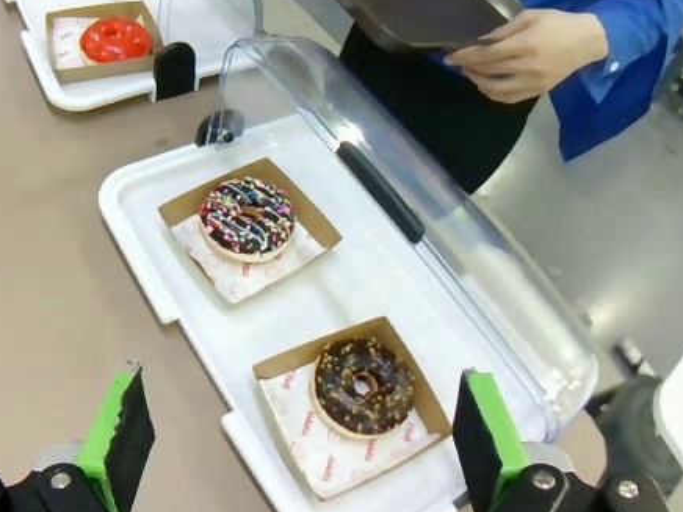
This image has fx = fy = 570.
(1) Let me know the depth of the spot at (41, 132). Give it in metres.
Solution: 0.581 m.
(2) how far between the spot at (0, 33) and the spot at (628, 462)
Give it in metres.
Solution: 1.488 m or so.
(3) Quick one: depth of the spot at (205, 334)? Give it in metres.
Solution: About 0.503 m from the camera.
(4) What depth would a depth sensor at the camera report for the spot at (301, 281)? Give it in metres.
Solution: Approximately 0.562 m.
